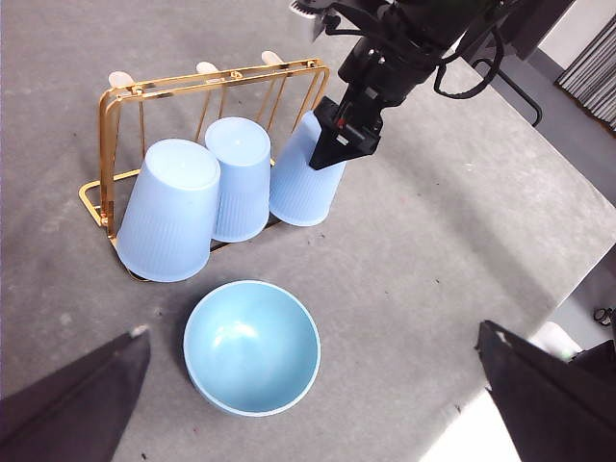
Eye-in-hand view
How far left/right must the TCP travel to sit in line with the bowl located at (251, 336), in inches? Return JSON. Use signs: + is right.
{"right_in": -2.5}
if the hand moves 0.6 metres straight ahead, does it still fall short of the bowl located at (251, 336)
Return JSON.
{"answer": false}
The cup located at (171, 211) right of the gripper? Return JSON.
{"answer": false}
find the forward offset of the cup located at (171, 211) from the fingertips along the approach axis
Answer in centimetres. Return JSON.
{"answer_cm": 21.8}
